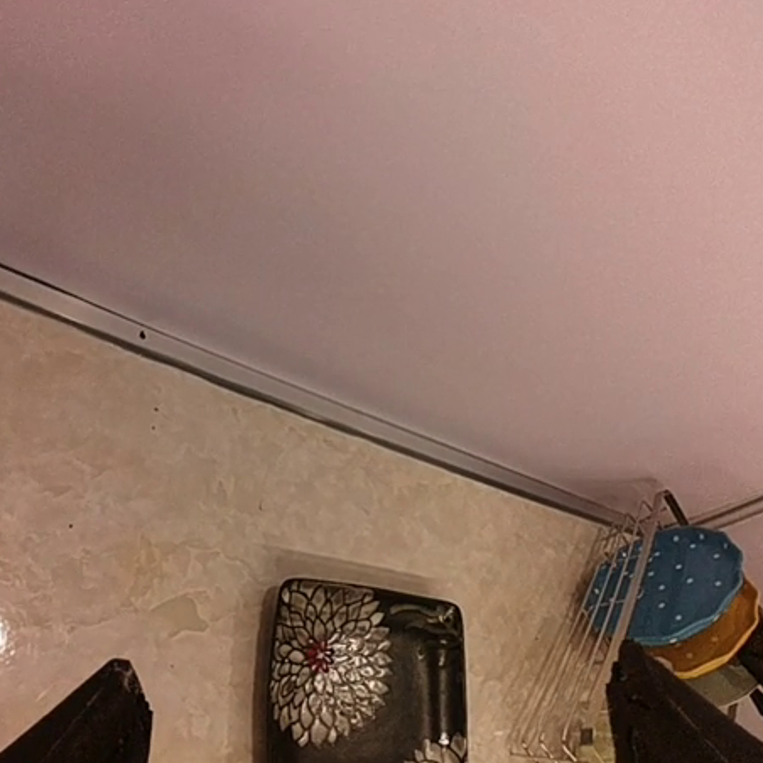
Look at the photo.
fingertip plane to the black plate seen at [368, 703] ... 219 mm
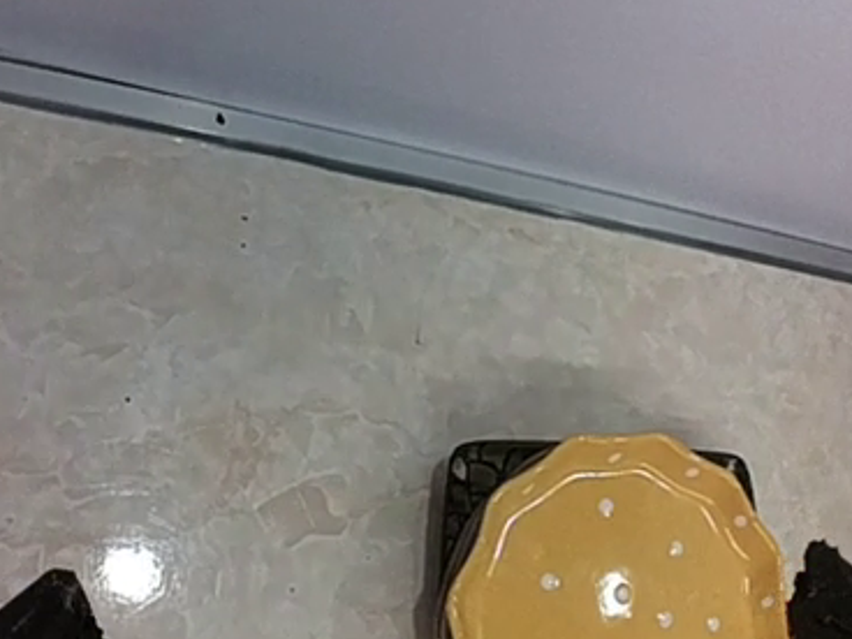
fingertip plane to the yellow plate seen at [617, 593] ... 178 mm
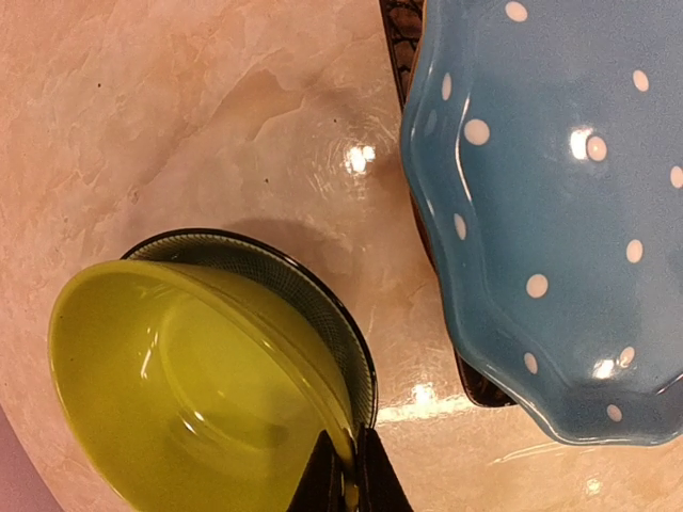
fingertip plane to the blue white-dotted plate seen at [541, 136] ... 38 mm
